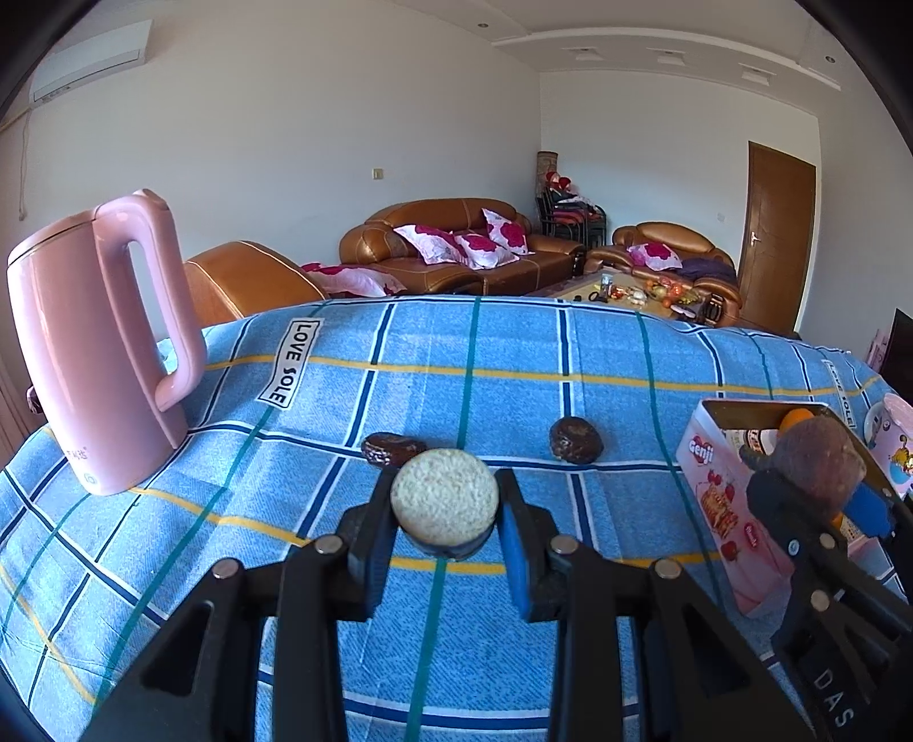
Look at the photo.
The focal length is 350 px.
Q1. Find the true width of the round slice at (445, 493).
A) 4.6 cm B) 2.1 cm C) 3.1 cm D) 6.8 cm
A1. C

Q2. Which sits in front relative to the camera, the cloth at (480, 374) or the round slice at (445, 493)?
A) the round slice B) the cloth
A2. A

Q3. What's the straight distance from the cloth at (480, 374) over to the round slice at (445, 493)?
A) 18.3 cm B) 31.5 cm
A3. A

